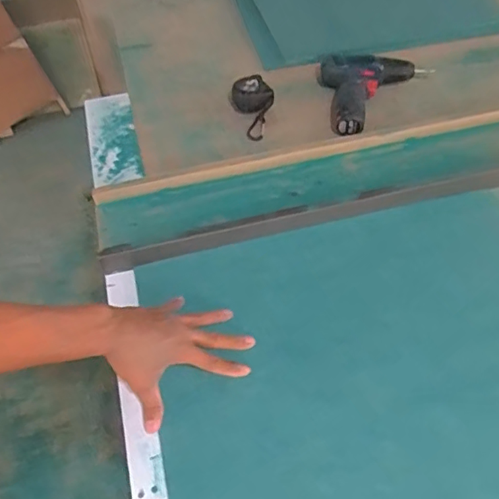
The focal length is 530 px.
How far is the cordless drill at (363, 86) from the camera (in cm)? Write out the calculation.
Edge pixels: (319, 71), (434, 71)
True size ≈ 20.3 cm
Apparent size = 434 - 319 = 115 px
Depth = focal length · true size / apparent size = 530 · 20.3 / 115 = 93.6 cm
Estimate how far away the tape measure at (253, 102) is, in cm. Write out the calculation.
Edge pixels: (254, 74), (254, 141)
True size ≈ 11.7 cm
Apparent size = 141 - 74 = 67 px
Depth = focal length · true size / apparent size = 530 · 11.7 / 67 = 92.6 cm
